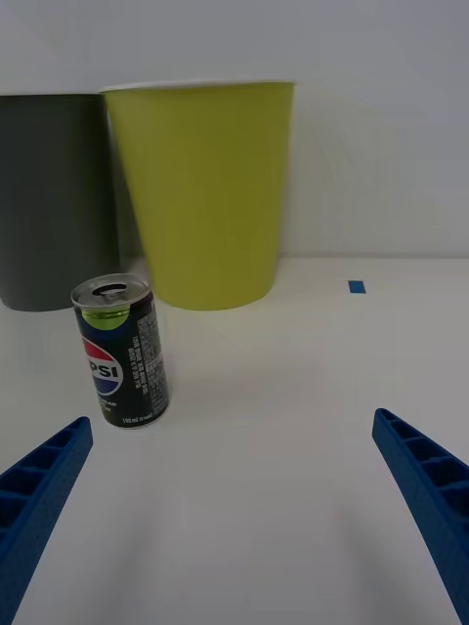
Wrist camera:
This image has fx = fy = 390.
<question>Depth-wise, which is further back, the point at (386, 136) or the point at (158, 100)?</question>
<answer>The point at (386, 136)</answer>
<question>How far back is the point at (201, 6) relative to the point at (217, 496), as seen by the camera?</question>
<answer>Approx. 21.8 centimeters</answer>
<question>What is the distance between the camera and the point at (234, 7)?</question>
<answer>Approx. 44.7 centimeters</answer>
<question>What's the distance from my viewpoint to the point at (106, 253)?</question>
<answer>Approx. 48.6 centimeters</answer>
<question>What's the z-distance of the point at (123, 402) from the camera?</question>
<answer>Approx. 27.0 centimeters</answer>
